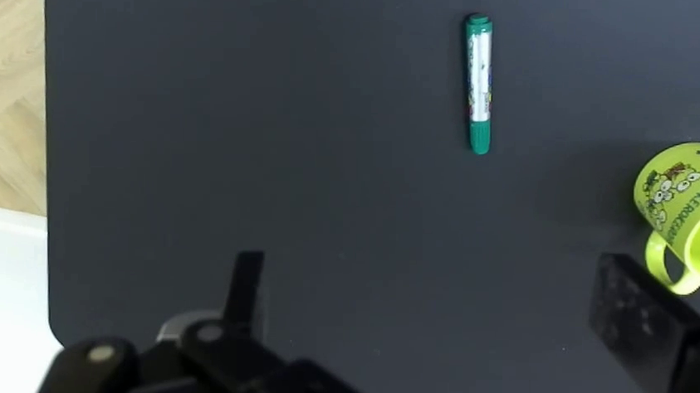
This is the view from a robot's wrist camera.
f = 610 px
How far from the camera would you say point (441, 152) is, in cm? 55.2 cm
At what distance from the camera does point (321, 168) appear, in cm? 55.5 cm
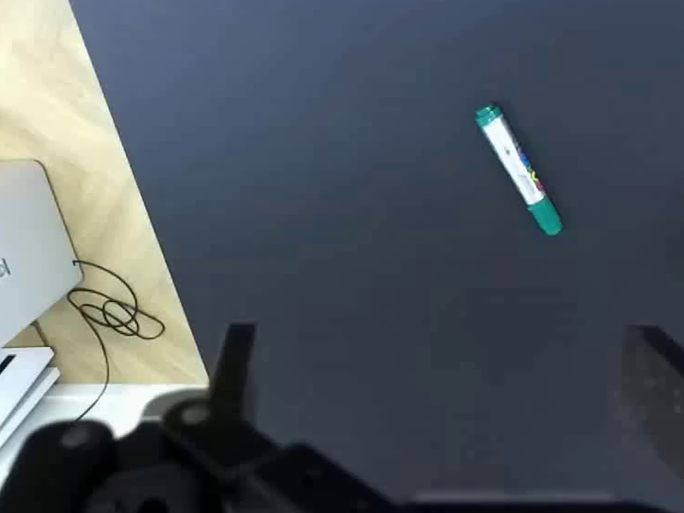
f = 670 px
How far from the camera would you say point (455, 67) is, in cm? 52.9 cm
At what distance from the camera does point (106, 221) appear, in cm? 168.5 cm
